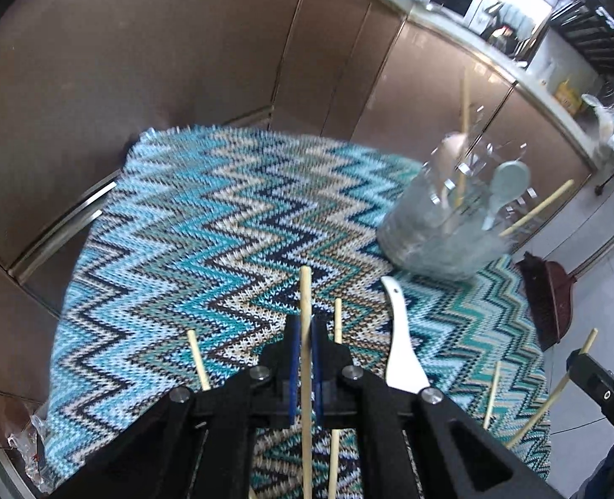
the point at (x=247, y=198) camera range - 26.1 cm
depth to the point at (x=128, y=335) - 15.8 cm
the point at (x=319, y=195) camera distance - 28.9 cm
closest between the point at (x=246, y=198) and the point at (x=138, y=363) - the point at (x=138, y=363)
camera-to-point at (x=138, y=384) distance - 14.0 cm
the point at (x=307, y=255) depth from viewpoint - 24.0 cm
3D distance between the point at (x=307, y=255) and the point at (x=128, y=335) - 17.3 cm
